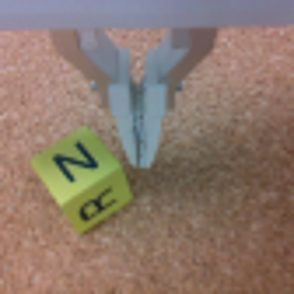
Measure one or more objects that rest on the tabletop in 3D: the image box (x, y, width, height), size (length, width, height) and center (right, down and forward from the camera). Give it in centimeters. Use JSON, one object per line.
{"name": "yellow letter cube", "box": [32, 126, 101, 108], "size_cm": [3.5, 3.3, 3.5], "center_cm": [-3.2, 1.8, 19.2]}

